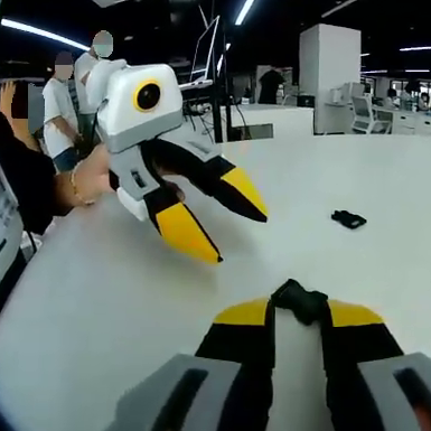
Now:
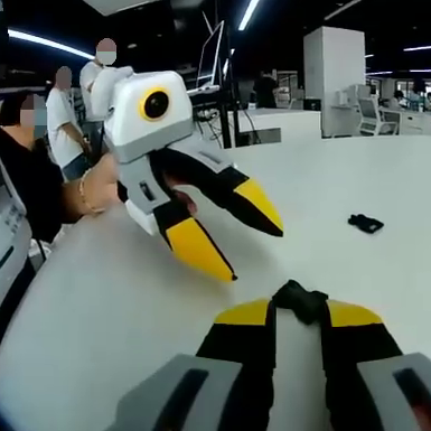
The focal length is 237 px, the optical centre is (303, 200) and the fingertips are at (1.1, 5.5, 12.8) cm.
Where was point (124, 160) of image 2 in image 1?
[116, 150]
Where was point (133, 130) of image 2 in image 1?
[126, 120]
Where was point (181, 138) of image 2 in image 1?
[172, 129]
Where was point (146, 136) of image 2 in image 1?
[137, 126]
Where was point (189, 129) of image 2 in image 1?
[179, 120]
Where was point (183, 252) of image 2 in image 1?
[171, 236]
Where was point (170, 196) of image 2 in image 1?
[160, 183]
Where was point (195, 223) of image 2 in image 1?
[183, 208]
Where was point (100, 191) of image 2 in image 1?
[91, 183]
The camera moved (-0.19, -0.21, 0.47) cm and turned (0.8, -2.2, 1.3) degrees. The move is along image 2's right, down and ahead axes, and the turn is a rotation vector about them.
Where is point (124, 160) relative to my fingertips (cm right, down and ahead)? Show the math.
Match in image 1: (116, 150)
Lens distortion: too large to triangulate
Depth by eye ≈ 15.1 cm
Right of the camera ≈ -14.6 cm
Down from the camera ≈ -3.3 cm
Offset = (right, down, depth) − fingertips = (-14.6, -3.3, 15.1) − (1.1, 5.5, 12.8) = (-15.7, -8.8, 2.3) cm
If I closed now, would that point be between the fingertips? no
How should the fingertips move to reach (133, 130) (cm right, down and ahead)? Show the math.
Match in image 1: (126, 120)
Lens distortion: too large to triangulate
Depth by eye ≈ 14.1 cm
Right of the camera ≈ -13.0 cm
Down from the camera ≈ -5.4 cm
Offset = (right, down, depth) − fingertips = (-13.0, -5.4, 14.1) − (1.1, 5.5, 12.8) = (-14.1, -10.9, 1.3) cm
If I closed now, would that point be between the fingertips? no
